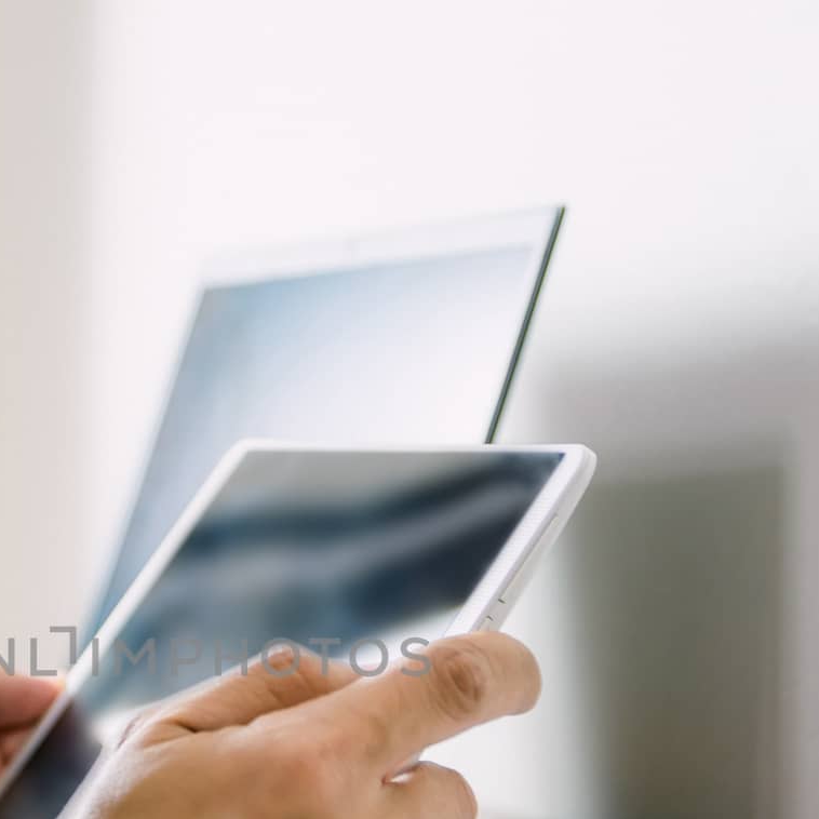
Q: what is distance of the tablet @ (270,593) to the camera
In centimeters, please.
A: Roughly 76.5 cm from the viewpoint.
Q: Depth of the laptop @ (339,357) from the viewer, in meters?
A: About 0.858 m.
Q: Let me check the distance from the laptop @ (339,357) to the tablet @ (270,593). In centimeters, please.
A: Somewhere around 12.9 cm.
